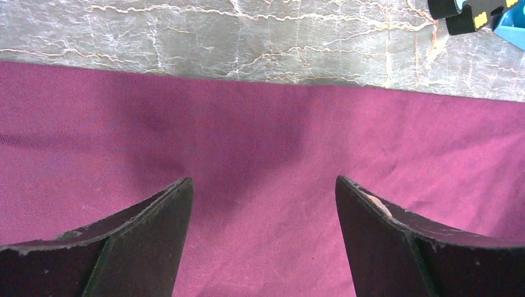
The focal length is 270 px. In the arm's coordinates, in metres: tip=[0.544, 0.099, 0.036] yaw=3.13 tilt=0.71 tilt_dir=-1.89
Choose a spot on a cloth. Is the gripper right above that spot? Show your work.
Cloth: pixel (108, 132)
Going straight down, the gripper lands at: (256, 173)
Error right in the image ≈ -0.078 m
Error up in the image ≈ 0.030 m
Image right, in the arm's axes = (cos(yaw), sin(yaw)) = (cos(3.13), sin(3.13)) = (-1.000, 0.012)
Image up, in the arm's axes = (-sin(yaw), cos(yaw)) = (-0.012, -1.000)
Move = error right × image right + error up × image up = -0.078 × (-1.000, 0.012) + 0.030 × (-0.012, -1.000) = (0.078, -0.031) m
Goal = tip + move = (0.544, 0.099) + (0.078, -0.031) = (0.622, 0.068) m
Distance to move = √(0.078² + (-0.031)²) = 0.084 m
Lined up (within 0.02 m)? 0.084 ≥ 0.02, so no
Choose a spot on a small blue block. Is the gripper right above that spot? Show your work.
Small blue block: pixel (509, 30)
Going straight down, the gripper lands at: (256, 173)
Error right in the image ≈ 0.177 m
Error up in the image ≈ 0.090 m
Image right, in the arm's axes = (cos(yaw), sin(yaw)) = (cos(3.13), sin(3.13)) = (-1.000, 0.012)
Image up, in the arm's axes = (-sin(yaw), cos(yaw)) = (-0.012, -1.000)
Move = error right × image right + error up × image up = 0.177 × (-1.000, 0.012) + 0.090 × (-0.012, -1.000) = (-0.178, -0.088) m
Goal = tip + move = (0.544, 0.099) + (-0.178, -0.088) = (0.366, 0.011) m
Distance to move = √((-0.178)² + (-0.088)²) = 0.199 m
Lined up (within 0.02 m)? 0.199 ≥ 0.02, so no
